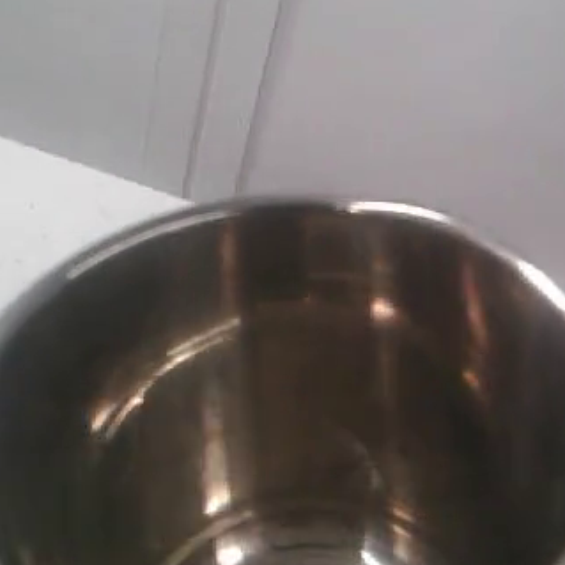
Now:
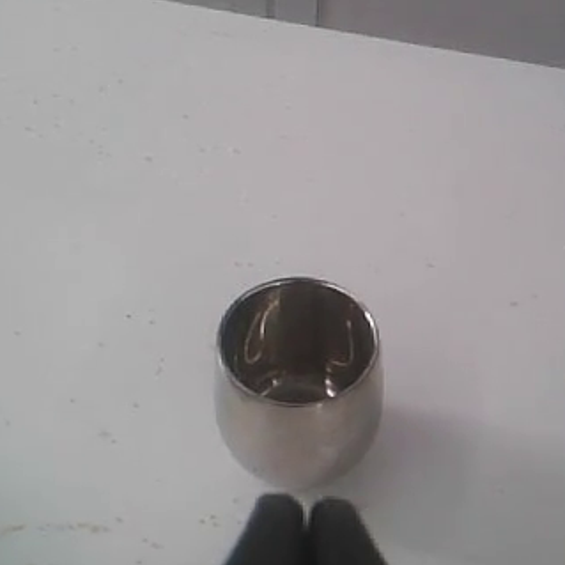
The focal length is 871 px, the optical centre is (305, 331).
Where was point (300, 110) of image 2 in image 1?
hidden
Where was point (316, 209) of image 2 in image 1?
hidden
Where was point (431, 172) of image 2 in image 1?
hidden
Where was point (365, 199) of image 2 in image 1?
hidden
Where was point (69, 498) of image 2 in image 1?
out of view
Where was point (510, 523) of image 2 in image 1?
out of view
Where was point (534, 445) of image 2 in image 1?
out of view
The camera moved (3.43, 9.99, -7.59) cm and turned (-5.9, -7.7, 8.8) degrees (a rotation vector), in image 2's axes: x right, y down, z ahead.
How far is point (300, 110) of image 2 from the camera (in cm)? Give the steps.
Same point in image 1: hidden, so can't triangulate
Depth by eye ≈ 59.1 cm
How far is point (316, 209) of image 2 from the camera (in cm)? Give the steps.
Same point in image 1: hidden, so can't triangulate
Depth by eye ≈ 52.6 cm
